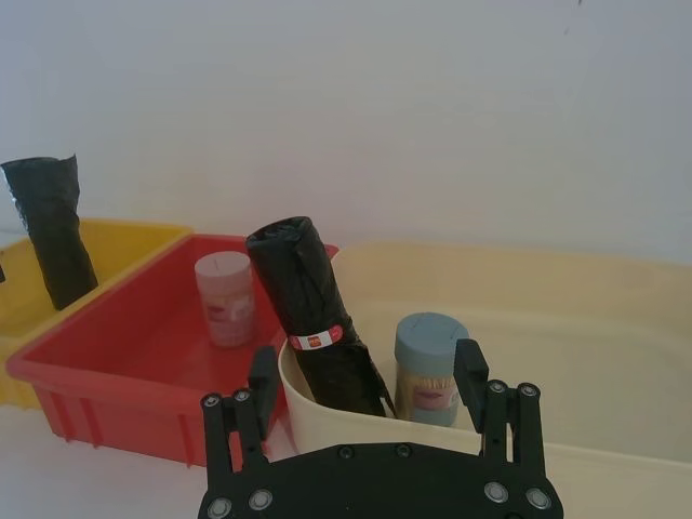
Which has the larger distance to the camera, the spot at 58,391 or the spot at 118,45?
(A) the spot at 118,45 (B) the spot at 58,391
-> A
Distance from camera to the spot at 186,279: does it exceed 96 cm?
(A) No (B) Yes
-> A
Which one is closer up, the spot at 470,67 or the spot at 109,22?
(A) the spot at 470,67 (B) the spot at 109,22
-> A
